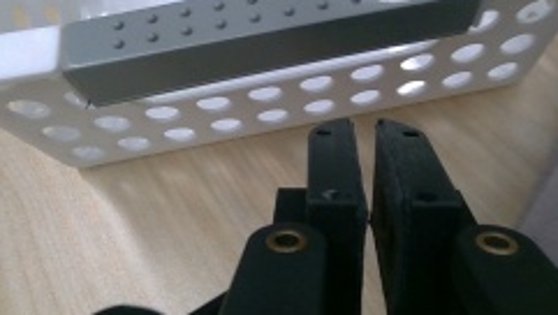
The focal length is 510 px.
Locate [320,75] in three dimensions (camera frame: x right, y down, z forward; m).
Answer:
(0.011, -0.022, 0.131)

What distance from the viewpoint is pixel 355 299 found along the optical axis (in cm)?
7.6

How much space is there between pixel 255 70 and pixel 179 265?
74 millimetres

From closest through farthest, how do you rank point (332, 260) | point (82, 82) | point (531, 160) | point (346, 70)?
1. point (332, 260)
2. point (82, 82)
3. point (346, 70)
4. point (531, 160)

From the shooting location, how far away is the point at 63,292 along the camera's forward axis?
0.503 ft

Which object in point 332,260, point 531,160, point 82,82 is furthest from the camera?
point 531,160

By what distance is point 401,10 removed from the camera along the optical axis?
92mm

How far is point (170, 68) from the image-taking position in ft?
0.322

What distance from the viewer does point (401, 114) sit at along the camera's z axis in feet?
0.535

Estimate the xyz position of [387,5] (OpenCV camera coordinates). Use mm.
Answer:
(20, -28, 91)

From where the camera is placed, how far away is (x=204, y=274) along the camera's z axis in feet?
0.493

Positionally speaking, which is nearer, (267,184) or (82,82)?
(82,82)

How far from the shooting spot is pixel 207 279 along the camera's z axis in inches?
5.90

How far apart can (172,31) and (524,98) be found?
119 mm

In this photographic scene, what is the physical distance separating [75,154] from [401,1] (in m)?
0.108

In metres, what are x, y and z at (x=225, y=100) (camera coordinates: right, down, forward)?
(-0.014, -0.016, 0.138)

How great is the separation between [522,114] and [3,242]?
168 millimetres

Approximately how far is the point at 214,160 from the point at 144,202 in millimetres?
25

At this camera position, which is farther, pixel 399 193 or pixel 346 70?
pixel 346 70

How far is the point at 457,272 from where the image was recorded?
67mm

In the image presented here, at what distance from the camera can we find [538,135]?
0.503ft

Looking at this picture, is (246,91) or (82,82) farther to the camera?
(246,91)

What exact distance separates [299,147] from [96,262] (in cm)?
7.1
